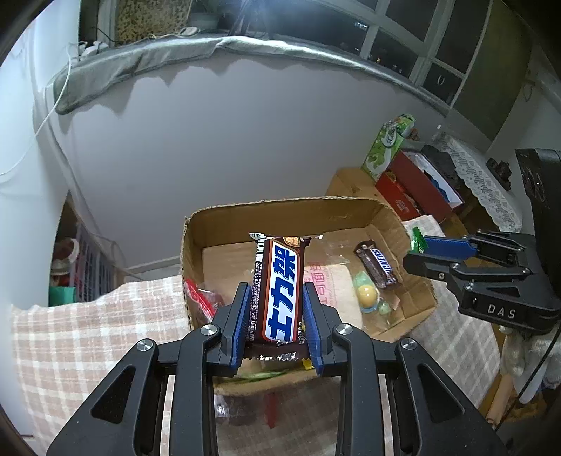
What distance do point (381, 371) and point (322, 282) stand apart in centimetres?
13.9

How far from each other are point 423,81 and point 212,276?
7.347 feet

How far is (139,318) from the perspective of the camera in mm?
184

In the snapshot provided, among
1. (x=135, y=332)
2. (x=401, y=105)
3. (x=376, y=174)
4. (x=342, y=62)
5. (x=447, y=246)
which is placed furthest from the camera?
(x=376, y=174)

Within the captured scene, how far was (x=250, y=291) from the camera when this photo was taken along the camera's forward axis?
0.373 ft

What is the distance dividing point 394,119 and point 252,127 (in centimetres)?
57.4

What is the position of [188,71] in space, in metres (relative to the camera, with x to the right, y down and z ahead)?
(-0.193, -0.358, 0.347)

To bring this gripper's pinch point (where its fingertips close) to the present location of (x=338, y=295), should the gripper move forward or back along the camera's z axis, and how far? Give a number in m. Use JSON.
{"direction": "forward", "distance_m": 0.075}

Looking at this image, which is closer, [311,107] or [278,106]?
[278,106]

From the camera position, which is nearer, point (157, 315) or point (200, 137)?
point (157, 315)

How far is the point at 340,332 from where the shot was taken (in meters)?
0.076

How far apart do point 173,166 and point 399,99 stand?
2.721 ft

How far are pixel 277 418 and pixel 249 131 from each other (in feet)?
2.017

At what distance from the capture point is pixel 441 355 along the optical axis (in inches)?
8.26

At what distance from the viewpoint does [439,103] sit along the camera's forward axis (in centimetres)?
67.7

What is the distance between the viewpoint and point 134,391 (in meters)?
0.042

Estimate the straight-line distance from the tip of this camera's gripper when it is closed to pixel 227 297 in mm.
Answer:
106

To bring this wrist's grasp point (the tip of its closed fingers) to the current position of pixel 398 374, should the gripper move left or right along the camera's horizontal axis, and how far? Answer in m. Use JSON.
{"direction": "right", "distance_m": 0.046}

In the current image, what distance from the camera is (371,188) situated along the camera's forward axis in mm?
802

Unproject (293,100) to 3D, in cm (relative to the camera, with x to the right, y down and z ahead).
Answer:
(4.7, -36.5, 51.3)

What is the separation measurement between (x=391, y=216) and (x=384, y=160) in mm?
634

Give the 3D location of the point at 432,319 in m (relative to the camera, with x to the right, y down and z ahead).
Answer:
(0.236, 0.131, 0.245)

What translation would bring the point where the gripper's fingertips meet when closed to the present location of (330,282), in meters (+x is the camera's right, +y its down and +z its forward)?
(0.053, 0.014, 0.075)

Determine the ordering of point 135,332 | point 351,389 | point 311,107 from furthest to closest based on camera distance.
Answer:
point 311,107 → point 135,332 → point 351,389

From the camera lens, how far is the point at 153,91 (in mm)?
347

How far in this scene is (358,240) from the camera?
11.57 inches
